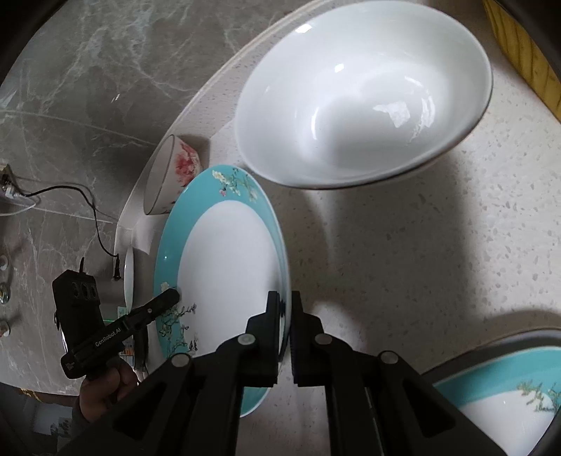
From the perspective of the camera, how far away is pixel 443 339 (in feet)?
0.27

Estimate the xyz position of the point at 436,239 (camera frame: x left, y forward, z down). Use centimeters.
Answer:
(-8.4, 9.5, -0.2)

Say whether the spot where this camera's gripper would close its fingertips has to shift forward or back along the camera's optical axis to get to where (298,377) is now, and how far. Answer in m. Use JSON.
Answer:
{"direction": "back", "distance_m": 0.065}

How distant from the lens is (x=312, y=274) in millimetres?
145

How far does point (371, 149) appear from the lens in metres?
0.12

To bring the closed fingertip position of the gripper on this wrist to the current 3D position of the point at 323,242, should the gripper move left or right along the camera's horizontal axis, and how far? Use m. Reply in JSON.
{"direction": "right", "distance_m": 0.027}

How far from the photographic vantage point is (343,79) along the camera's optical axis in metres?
0.13

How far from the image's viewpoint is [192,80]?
0.20 m

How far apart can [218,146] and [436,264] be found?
0.28 meters

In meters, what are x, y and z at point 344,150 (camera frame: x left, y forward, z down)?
(-0.044, 0.135, -0.064)

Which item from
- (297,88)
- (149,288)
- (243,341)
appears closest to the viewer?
(243,341)

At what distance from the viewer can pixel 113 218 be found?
51.4cm

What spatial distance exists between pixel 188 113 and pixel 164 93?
1.92 inches

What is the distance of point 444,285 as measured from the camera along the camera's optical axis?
0.09 meters

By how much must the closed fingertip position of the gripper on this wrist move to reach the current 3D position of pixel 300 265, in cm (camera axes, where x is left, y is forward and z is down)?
(-1.3, 2.4, -2.0)

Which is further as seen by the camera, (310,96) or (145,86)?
(145,86)

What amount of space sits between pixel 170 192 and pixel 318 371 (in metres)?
0.23

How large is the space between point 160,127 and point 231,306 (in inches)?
11.21

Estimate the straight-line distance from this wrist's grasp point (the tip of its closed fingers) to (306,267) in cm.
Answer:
3.2

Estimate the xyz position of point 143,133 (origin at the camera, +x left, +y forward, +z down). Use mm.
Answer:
(219, 258, -174)

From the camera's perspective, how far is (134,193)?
0.41 m

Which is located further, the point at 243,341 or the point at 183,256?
the point at 183,256

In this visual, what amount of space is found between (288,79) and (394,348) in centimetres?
19.8

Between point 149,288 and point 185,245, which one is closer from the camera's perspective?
point 185,245

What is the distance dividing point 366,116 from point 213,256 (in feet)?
0.58

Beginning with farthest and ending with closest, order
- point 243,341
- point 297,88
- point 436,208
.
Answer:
point 297,88
point 436,208
point 243,341

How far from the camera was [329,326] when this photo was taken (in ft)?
0.43
